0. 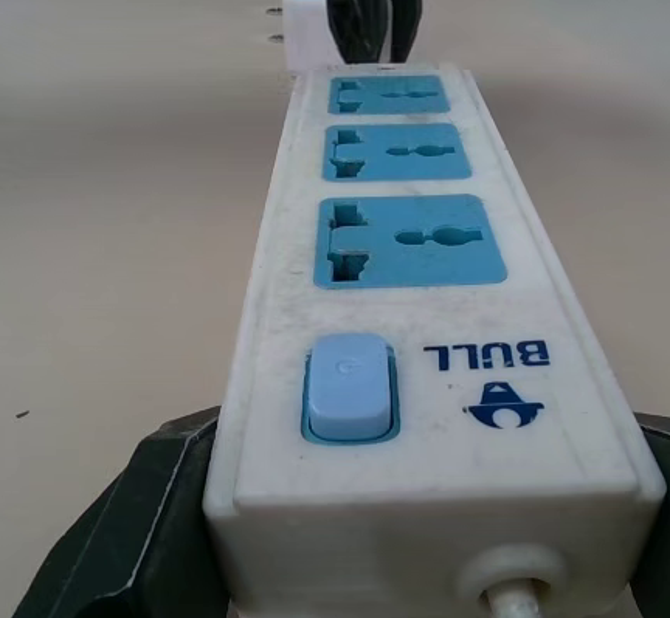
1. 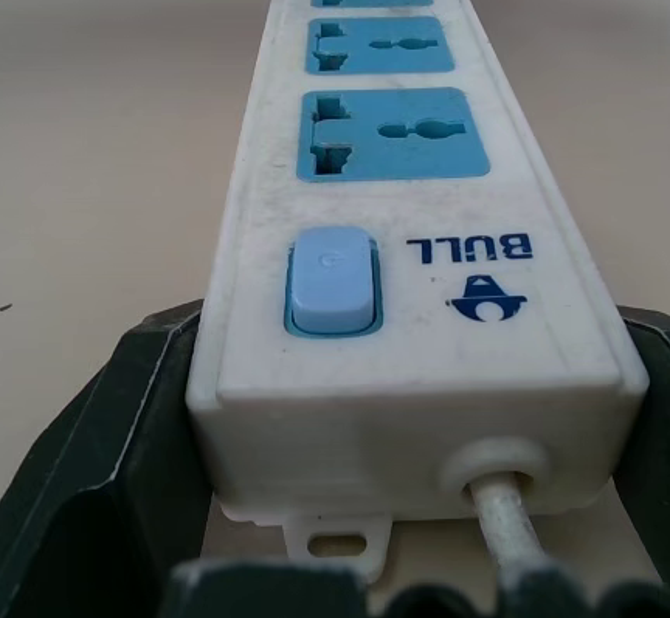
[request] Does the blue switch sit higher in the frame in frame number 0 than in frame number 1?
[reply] No.
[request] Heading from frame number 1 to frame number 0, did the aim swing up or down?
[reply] Up.
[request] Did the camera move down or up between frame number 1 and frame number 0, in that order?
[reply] Up.
